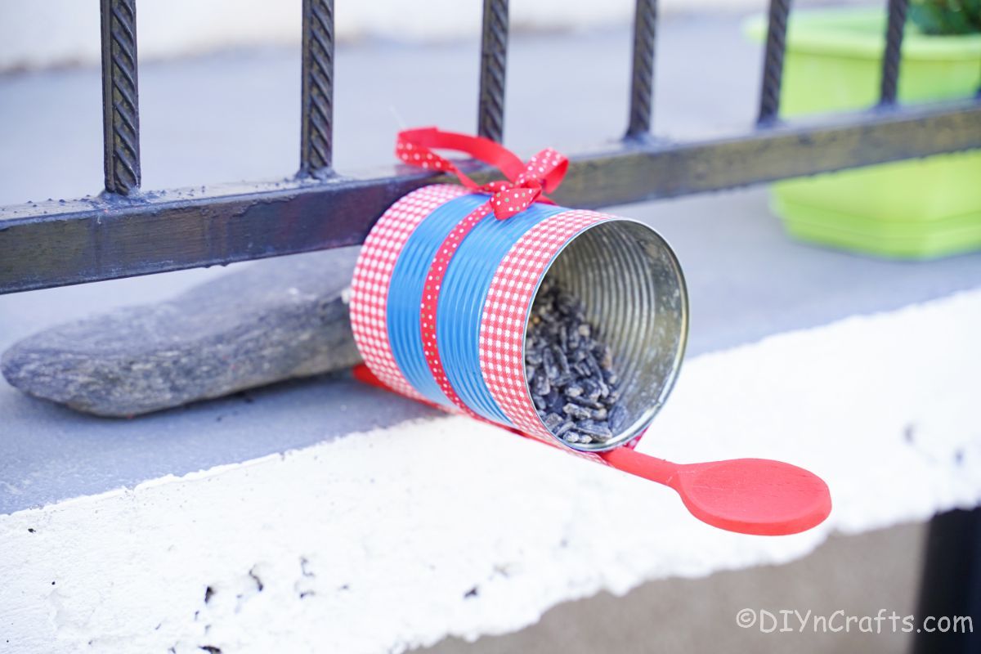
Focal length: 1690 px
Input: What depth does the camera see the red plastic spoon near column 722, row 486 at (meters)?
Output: 0.689 m or so.
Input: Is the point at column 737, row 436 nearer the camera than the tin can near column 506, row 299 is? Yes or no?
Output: No
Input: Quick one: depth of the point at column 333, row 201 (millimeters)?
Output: Its depth is about 790 mm.
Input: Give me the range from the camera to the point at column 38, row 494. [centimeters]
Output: It's about 72.2 cm away.
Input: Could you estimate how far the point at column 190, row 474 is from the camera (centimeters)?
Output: I'd say 74.4 cm.
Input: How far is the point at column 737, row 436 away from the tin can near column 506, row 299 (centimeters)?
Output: ~25.5 cm
